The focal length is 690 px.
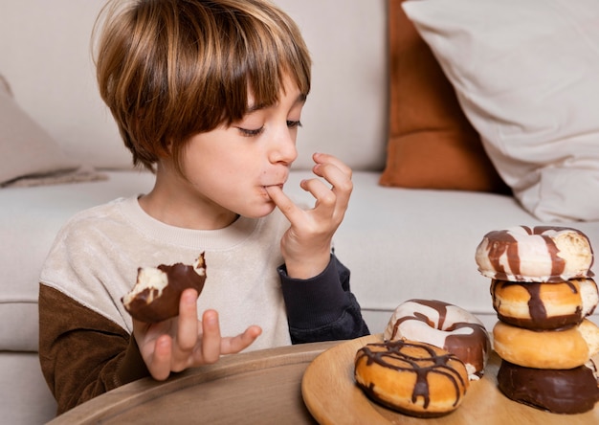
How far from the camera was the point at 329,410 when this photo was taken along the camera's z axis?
602 millimetres

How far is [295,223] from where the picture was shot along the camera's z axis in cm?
95

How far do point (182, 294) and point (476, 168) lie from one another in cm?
130

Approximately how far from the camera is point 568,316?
64cm

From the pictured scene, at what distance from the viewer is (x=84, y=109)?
194cm

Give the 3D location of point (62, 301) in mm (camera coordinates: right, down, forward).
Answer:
(-337, 127, 988)

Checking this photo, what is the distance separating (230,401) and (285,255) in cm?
36

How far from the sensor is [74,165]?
70.9 inches

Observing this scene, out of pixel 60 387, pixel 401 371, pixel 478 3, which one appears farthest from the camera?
pixel 478 3

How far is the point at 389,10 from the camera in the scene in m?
1.98

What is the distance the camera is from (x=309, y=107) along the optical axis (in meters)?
1.99

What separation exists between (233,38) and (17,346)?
32.2 inches

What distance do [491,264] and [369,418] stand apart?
0.18 meters

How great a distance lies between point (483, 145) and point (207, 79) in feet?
3.29

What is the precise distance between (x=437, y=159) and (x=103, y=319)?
1.06m

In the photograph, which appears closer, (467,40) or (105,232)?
(105,232)

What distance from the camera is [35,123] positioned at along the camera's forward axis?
1.79m

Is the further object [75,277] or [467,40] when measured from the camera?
[467,40]

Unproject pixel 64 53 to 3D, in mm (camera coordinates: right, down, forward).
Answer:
(-654, -444, 1932)

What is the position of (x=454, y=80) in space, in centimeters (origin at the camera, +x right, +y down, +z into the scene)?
(37, -32, 166)

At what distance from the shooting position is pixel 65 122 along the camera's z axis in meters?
1.95

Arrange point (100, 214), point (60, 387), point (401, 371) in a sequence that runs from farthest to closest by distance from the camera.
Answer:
point (100, 214) → point (60, 387) → point (401, 371)

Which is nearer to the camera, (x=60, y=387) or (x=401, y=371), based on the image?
(x=401, y=371)
